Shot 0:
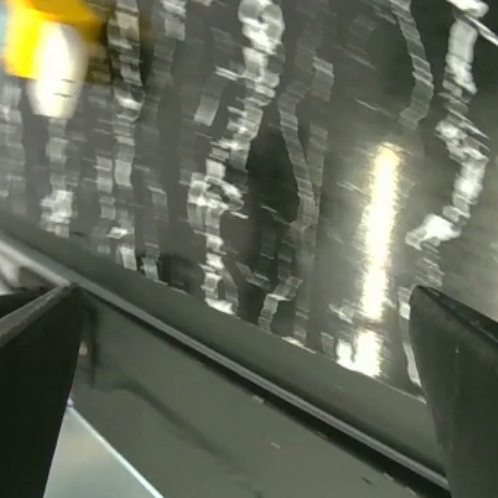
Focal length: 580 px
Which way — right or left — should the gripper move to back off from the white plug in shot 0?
Right

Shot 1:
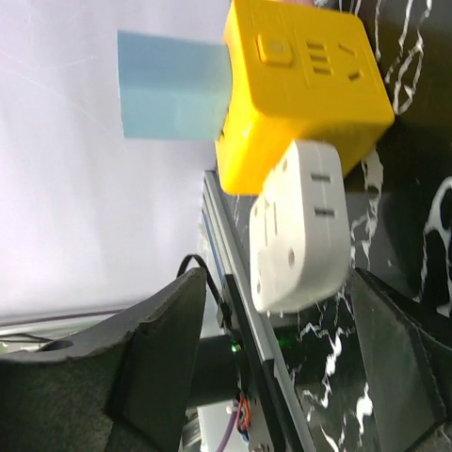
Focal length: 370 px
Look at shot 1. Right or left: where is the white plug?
Right

